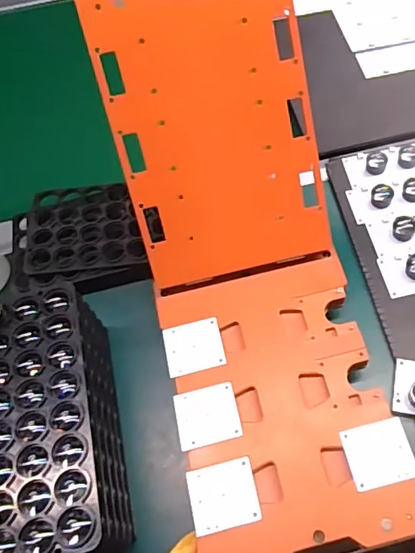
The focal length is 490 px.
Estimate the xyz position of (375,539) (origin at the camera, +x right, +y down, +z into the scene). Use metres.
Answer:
(0.117, 0.182, 0.328)

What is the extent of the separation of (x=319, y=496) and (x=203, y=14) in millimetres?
369

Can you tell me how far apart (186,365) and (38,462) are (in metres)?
0.129

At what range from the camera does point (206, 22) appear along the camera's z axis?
382 mm

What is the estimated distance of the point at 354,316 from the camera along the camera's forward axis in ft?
1.457

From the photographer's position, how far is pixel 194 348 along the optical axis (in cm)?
41.7

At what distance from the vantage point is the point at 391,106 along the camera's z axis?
0.575 meters

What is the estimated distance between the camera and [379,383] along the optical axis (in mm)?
409

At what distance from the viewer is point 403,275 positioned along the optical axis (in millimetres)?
452

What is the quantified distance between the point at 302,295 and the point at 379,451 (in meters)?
0.142

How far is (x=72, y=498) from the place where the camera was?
1.058 ft

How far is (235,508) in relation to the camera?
13.82 inches

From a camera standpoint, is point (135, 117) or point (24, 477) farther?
point (135, 117)

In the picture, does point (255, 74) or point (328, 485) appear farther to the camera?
point (255, 74)

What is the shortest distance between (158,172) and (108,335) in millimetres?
162

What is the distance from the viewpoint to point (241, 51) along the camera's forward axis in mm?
388

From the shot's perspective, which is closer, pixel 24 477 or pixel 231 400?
pixel 24 477

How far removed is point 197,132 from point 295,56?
0.321ft

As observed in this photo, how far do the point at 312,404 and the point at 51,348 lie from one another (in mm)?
204

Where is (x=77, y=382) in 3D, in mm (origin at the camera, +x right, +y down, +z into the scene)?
(-90, 76, 360)

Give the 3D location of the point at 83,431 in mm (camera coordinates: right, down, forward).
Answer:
(-82, 105, 342)
